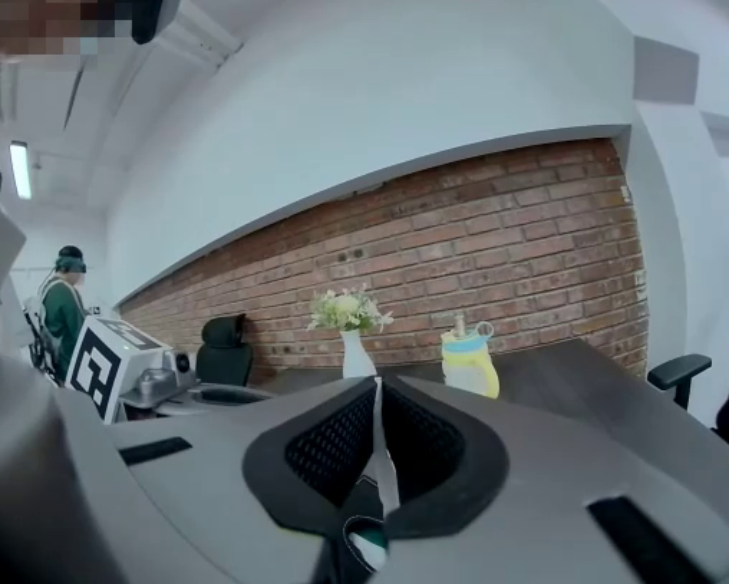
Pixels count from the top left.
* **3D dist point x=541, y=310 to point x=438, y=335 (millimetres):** 364
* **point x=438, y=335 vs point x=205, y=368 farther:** point x=205, y=368
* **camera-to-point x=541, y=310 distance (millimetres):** 580
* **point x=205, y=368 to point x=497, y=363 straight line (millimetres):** 1291
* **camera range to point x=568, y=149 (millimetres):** 456
